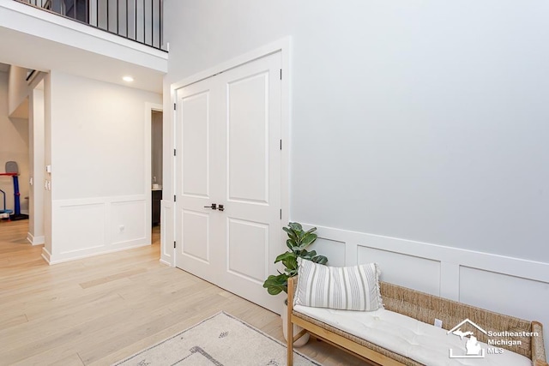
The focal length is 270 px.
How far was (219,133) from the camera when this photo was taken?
2930 millimetres

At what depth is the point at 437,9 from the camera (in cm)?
158

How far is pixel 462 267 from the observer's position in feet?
5.06

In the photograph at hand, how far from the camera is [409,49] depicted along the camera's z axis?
1686 mm

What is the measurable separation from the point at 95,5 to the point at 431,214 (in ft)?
19.0

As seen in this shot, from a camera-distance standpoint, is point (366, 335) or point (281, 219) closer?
point (366, 335)

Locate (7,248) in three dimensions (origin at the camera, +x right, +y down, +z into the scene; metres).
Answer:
(-4.37, 1.07, 4.39)

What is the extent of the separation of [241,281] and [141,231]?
267cm

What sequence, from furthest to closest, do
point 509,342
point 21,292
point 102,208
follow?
point 102,208, point 21,292, point 509,342

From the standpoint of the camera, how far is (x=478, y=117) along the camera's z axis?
4.84ft

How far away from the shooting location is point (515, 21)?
137cm

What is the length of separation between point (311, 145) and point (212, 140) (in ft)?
4.40

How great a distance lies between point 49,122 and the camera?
3.68 metres

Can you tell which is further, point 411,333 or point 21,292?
point 21,292

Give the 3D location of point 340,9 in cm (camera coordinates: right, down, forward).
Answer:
(49, -128, 197)

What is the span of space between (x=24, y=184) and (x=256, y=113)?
8.44 metres

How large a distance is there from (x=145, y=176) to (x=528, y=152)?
188 inches

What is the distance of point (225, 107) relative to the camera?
2840 millimetres

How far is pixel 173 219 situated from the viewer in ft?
11.8

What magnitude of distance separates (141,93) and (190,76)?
1.73 meters

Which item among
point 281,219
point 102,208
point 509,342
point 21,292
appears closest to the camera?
point 509,342

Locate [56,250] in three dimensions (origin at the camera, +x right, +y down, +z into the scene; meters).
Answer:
(-3.01, 0.93, 3.70)
